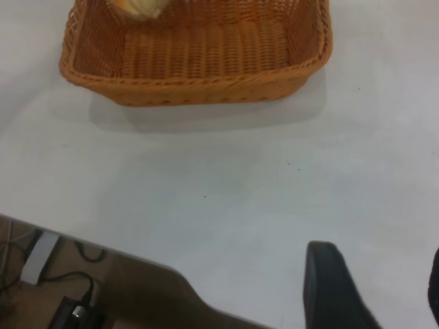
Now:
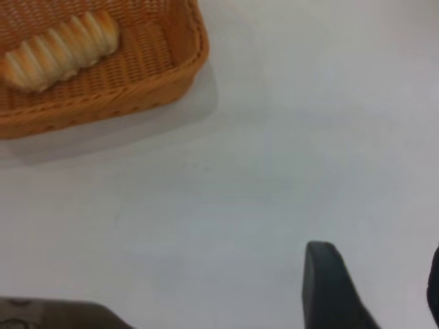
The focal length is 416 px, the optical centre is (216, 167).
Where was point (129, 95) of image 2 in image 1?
[244, 84]
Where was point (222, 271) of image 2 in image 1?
[297, 271]
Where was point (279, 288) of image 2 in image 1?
hidden
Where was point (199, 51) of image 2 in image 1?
[321, 53]
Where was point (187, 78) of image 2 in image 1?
[302, 78]
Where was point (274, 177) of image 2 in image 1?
[368, 192]
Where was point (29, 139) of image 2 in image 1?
[144, 109]
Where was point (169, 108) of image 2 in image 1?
[276, 104]
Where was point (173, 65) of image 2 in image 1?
[289, 63]
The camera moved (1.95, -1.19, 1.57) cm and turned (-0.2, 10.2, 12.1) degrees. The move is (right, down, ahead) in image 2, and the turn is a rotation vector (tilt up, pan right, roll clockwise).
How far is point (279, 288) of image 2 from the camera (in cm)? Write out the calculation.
Same point in image 1: hidden, so can't triangulate
Depth by eye ≈ 40.0 cm
